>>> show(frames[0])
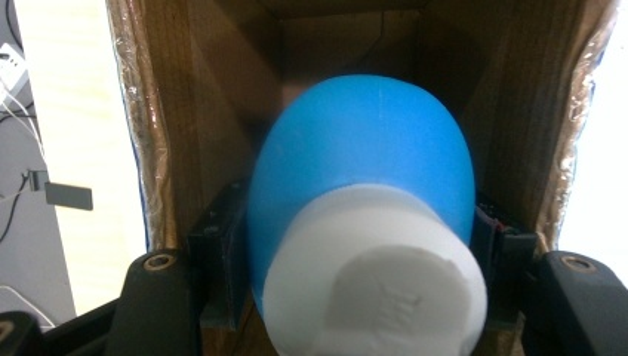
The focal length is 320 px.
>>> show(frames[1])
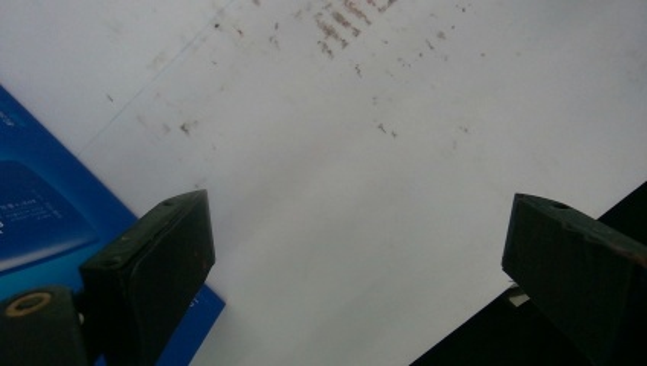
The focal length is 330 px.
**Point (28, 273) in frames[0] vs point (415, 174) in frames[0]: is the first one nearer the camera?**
No

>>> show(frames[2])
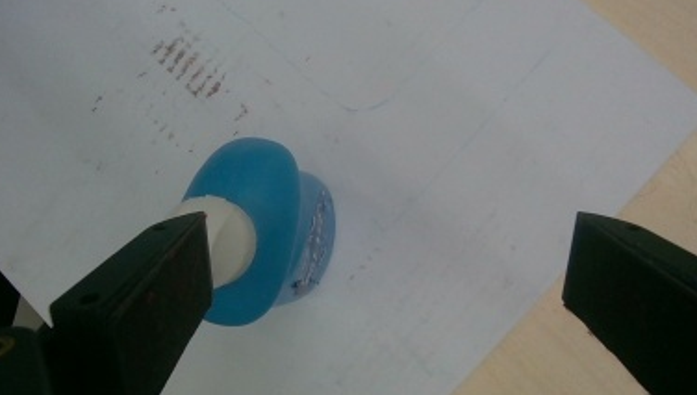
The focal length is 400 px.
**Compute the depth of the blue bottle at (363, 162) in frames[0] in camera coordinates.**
It's about 7.3 cm away.

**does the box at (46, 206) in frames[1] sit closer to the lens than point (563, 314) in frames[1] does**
No

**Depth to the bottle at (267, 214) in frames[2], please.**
That's 17.6 cm.

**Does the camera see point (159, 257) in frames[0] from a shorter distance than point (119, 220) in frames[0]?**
Yes

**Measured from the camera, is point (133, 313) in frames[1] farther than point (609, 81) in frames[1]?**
No

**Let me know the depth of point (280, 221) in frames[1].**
The camera is 23.8 cm from point (280, 221) in frames[1].

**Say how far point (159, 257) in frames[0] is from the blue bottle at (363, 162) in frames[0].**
Approximately 5.1 cm.

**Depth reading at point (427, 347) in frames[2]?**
Looks like 33.2 cm.

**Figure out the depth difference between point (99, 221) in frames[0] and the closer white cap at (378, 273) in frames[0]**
About 23.2 cm.

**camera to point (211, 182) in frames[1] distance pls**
That's 23.2 cm.

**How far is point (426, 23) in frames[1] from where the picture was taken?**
Roughly 22.0 cm from the viewpoint.

